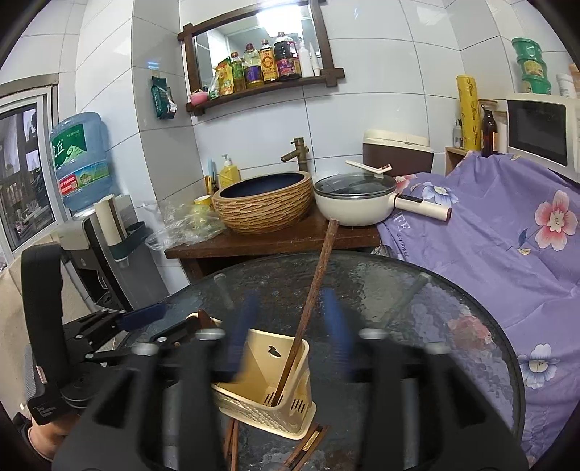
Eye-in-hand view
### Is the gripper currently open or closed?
The gripper appears to be open.

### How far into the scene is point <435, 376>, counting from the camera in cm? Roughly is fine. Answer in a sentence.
From where the picture was taken, point <435, 376> is about 6 centimetres away.

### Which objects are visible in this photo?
Visible objects include a dark round table, a cream container, several thin sticks, a white lidded pan, a woven basin, a large blue water bottle, a wood-framed mirror, assorted bottles and a purple floral cloth.

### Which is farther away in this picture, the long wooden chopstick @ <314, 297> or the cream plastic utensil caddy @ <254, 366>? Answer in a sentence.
Between the long wooden chopstick @ <314, 297> and the cream plastic utensil caddy @ <254, 366>, the object deeper in the scene is the cream plastic utensil caddy.

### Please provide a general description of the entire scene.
The scene shows a room with white tiled walls and a dark round table in front of a wooden counter. A cream container holding a long brown stick stands on the table, with further thin sticks lying nearby. Cookware rests on the counter, a mirror with a shelf of bottles hangs above it, and a purple floral cloth is draped on the right.

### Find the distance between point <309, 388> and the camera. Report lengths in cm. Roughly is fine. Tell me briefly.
From the lens, point <309, 388> is about 20 centimetres away.

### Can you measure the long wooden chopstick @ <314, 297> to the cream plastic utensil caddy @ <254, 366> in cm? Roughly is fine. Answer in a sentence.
The direct distance between the long wooden chopstick @ <314, 297> and the cream plastic utensil caddy @ <254, 366> works out to 13 centimetres.

